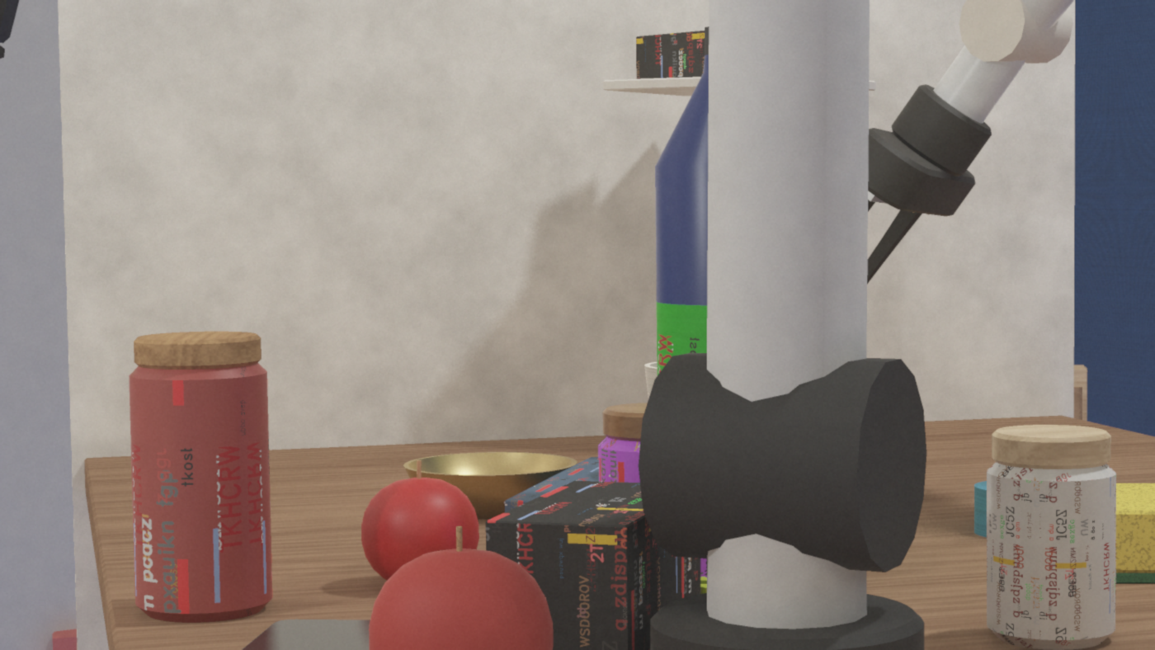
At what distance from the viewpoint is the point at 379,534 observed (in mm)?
1184

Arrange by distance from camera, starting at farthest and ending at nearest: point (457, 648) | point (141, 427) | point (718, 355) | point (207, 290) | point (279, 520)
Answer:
point (207, 290), point (279, 520), point (141, 427), point (718, 355), point (457, 648)

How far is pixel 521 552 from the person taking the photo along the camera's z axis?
0.976m

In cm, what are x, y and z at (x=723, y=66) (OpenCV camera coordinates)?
(6.3, -11.1, 92.7)

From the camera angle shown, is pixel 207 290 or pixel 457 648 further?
pixel 207 290

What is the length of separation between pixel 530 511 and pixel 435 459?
507 millimetres

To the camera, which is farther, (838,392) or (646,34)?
(646,34)

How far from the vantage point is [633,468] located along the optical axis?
3.720 ft

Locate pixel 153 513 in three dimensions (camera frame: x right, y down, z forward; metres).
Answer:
(-0.219, 0.097, 1.117)

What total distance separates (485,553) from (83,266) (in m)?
0.949

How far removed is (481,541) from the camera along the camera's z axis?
1356 millimetres

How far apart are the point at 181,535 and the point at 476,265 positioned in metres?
0.768

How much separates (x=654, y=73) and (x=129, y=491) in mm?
537

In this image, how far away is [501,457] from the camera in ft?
4.990

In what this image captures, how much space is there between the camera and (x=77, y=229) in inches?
69.80

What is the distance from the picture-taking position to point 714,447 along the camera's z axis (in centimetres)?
92.0

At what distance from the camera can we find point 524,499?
1.285m
